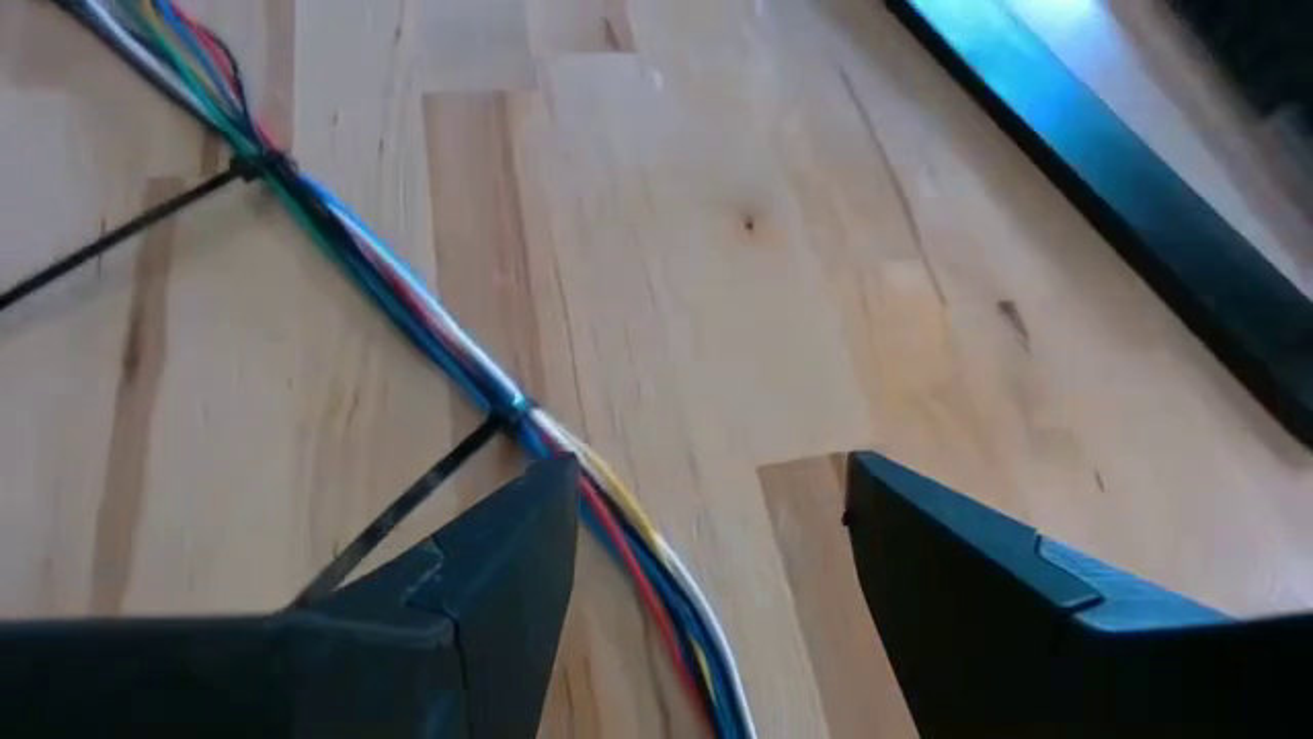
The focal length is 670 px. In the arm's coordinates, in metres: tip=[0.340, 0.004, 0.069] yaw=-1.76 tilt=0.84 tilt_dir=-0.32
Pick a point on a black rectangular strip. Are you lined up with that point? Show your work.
Black rectangular strip: pixel (1246, 310)
Going straight down, the gripper lands at: (654, 573)
Error right in the picture ≈ 0.227 m
Error up in the picture ≈ 0.101 m
Picture right, in the arm's axes = (cos(yaw), sin(yaw)) = (cos(-1.76), sin(-1.76)) = (-0.188, -0.982)
Picture up, in the arm's axes = (-sin(yaw), cos(yaw)) = (0.982, -0.188)
Move = error right × picture right + error up × picture up = 0.227 × (-0.188, -0.982) + 0.101 × (0.982, -0.188) = (0.057, -0.242) m
Goal = tip + move = (0.340, 0.004) + (0.057, -0.242) = (0.397, -0.238) m
Length of the move = √(0.057² + (-0.242)²) = 0.249 m
Lined up (within 0.02 m)? 0.249 ≥ 0.02, so no
